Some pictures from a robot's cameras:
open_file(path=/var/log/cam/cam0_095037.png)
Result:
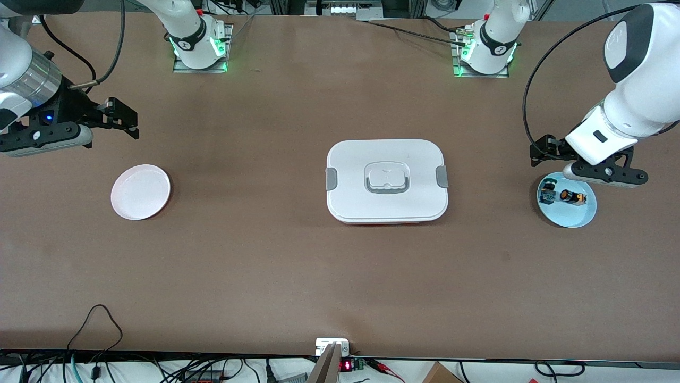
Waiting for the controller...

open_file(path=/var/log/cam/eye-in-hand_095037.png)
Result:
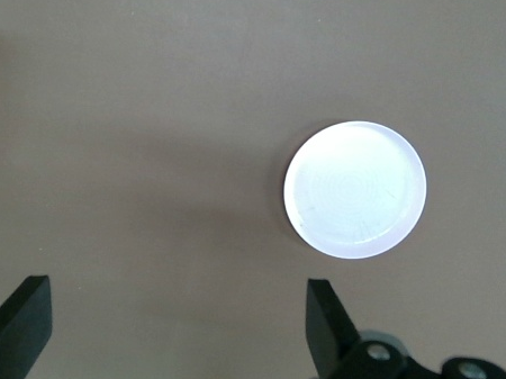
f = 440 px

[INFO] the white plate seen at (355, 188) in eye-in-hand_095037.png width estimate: 19.0 cm
